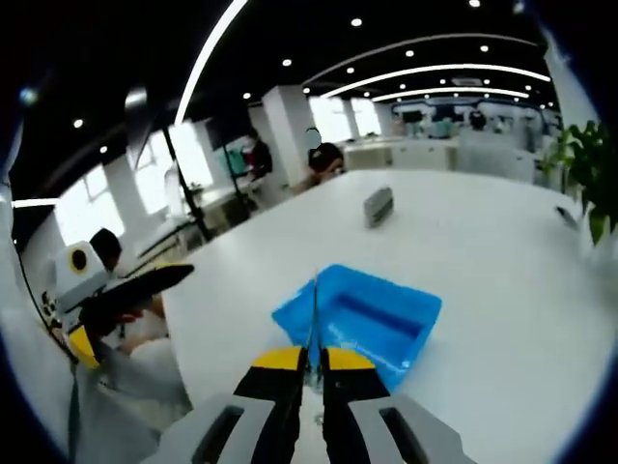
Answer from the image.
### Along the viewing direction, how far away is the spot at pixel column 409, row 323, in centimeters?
It's about 22.6 centimeters away.

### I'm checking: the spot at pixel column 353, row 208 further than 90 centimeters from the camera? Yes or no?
no

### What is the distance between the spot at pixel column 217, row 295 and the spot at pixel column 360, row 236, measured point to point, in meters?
That's roughly 0.346 meters.

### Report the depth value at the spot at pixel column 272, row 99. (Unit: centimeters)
Depth: 317.2 centimeters.

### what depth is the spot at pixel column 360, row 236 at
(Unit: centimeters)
Looks like 46.5 centimeters.

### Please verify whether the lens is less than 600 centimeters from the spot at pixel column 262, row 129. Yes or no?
yes

